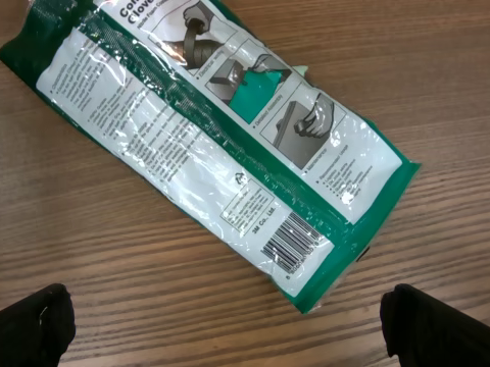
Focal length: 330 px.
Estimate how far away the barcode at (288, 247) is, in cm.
23.8
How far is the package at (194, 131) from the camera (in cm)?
22.4
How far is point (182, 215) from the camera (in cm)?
25.5
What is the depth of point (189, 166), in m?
0.221
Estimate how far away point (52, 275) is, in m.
0.240
